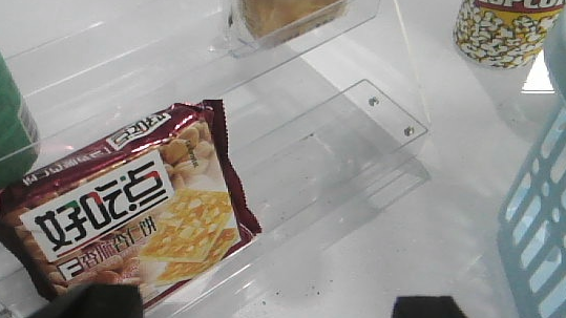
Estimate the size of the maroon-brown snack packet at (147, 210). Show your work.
Actual span ≈ 13.6 cm
Edges: (27, 270), (233, 169)
Apparent span = √((233 - 27)² + (270 - 169)²) = 229 px
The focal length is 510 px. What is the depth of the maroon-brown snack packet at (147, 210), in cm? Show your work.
Depth = focal length × actual span / apparent span = 510 × 13.6 / 229 = 30.3 cm
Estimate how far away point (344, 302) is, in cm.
37.9
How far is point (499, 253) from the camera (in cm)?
40.5
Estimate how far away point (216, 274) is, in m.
0.388
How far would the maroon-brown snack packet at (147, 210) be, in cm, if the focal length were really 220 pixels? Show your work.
Depth = focal length × actual span / apparent span = 220 × 13.6 / 229 = 13.1 cm
